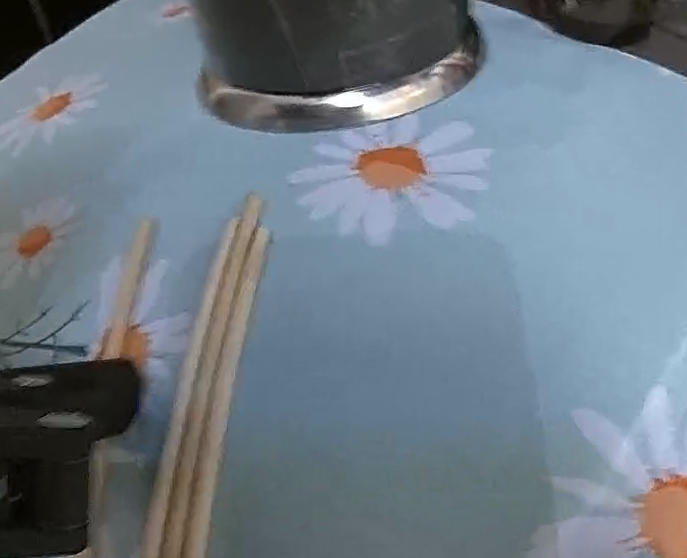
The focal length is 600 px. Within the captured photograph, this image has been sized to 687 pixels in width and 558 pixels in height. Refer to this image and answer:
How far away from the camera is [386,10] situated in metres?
0.181

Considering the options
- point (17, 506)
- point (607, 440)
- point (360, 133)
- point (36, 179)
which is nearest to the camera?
point (17, 506)

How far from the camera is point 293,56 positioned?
0.629 ft

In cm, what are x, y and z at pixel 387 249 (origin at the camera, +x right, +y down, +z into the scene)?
(1.2, -0.8, 16.5)

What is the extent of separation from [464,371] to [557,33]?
0.176m

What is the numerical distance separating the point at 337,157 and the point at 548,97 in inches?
3.17

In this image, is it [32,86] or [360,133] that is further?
[32,86]

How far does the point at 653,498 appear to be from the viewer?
0.110 meters

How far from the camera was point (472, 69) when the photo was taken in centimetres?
21.6

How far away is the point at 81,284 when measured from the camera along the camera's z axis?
180 millimetres

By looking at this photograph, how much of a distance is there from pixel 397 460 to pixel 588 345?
0.055 meters

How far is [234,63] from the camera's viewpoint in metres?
0.206

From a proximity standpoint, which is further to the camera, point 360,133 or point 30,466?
point 360,133

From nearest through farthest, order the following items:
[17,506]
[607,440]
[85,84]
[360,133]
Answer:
[17,506]
[607,440]
[360,133]
[85,84]

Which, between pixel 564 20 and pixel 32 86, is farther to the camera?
pixel 32 86

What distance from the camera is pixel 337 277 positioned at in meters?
0.162

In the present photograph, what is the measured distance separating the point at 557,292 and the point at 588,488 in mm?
53

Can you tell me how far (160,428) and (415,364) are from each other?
0.214 ft

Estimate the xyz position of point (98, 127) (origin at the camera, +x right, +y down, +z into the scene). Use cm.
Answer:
(-10.7, -7.0, 24.0)

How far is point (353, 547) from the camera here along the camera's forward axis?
11.5cm

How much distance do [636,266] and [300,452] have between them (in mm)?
102

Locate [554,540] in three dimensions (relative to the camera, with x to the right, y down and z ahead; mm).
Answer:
(43, 53, 109)

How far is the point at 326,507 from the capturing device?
0.399 ft
